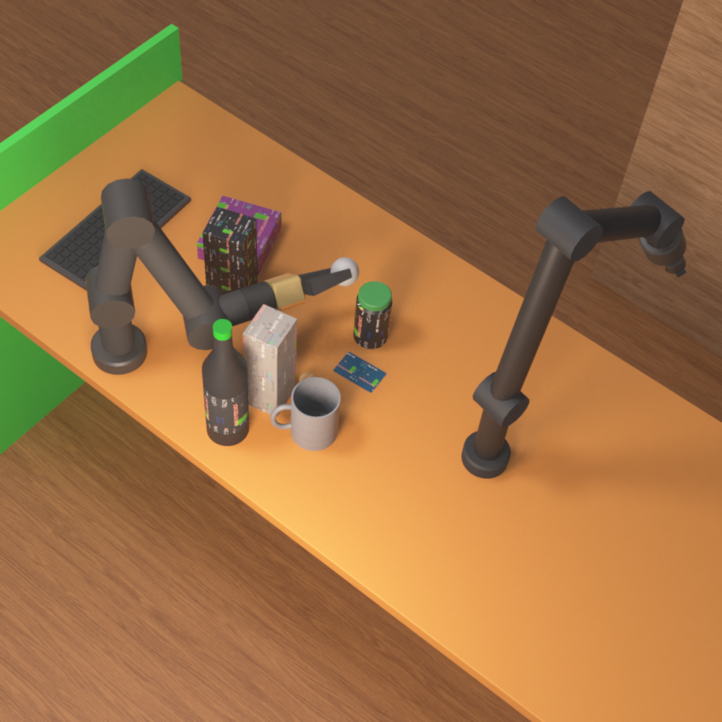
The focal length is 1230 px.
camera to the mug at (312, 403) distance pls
Maybe 220 centimeters.
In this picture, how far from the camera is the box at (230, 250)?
Maybe 220 centimeters.
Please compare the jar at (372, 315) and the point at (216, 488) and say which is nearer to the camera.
I'd say the jar at (372, 315).
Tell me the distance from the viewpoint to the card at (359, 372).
It's 228 centimeters away.
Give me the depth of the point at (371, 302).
About 221 centimeters from the camera.
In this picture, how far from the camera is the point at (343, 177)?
I'd say 356 centimeters.
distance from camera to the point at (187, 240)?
Roughly 244 centimeters.
